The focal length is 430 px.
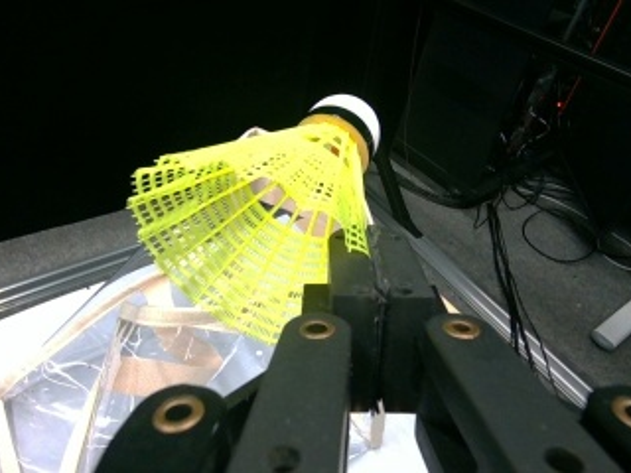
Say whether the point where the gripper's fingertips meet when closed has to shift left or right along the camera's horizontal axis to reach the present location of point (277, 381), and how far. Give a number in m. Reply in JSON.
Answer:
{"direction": "left", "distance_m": 0.018}

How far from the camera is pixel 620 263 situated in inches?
59.04

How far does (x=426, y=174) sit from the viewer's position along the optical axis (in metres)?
1.759

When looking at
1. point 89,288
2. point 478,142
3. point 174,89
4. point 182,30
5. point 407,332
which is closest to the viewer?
point 407,332

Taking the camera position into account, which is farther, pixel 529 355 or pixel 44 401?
pixel 529 355

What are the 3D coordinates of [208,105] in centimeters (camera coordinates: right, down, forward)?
(-31.0, -38.0, 124.5)

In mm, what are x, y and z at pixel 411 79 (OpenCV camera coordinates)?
(309, -506, 1371)

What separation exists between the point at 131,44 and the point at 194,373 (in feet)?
3.141

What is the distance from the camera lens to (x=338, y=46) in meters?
1.337

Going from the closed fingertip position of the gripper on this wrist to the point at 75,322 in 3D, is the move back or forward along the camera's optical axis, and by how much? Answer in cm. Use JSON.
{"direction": "forward", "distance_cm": 23.9}

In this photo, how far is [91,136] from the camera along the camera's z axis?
1.101m

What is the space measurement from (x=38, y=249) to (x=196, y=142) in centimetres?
58.8

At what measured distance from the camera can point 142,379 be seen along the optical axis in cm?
29.4

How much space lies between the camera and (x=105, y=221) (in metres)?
1.437

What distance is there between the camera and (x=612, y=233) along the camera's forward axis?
1.604 m

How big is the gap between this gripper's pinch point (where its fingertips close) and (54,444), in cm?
35.1

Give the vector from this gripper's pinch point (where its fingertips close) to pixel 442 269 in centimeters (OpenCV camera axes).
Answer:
(41.1, 10.0, 129.9)

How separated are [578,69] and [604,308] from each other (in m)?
0.848

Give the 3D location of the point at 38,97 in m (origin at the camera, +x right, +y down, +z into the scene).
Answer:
(-0.621, -0.312, 0.972)

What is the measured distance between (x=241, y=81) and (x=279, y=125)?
230 mm

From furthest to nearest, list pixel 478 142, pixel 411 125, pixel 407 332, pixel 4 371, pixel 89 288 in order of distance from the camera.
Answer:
pixel 411 125 > pixel 478 142 > pixel 89 288 > pixel 4 371 > pixel 407 332

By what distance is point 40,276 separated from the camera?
49.96 inches

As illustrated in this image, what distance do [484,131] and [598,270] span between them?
635 millimetres

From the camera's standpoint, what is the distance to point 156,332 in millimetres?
305

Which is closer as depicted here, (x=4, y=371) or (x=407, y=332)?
(x=407, y=332)

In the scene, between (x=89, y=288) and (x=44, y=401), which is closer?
(x=44, y=401)

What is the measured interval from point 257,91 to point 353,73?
12.29 inches
